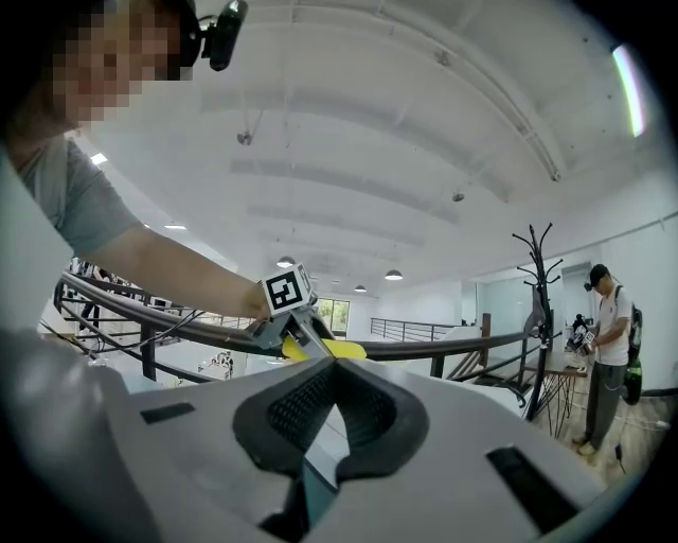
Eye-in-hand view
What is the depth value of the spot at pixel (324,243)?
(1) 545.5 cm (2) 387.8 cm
(1) 545.5 cm
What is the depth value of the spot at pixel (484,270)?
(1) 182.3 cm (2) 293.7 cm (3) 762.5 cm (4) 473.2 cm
(2) 293.7 cm
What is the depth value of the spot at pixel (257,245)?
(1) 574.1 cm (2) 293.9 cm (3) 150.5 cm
(1) 574.1 cm
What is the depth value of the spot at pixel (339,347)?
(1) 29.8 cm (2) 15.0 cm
(1) 29.8 cm
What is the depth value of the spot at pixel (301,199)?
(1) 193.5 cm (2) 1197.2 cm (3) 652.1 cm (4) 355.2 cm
(4) 355.2 cm
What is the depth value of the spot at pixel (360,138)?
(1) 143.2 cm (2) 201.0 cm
(2) 201.0 cm
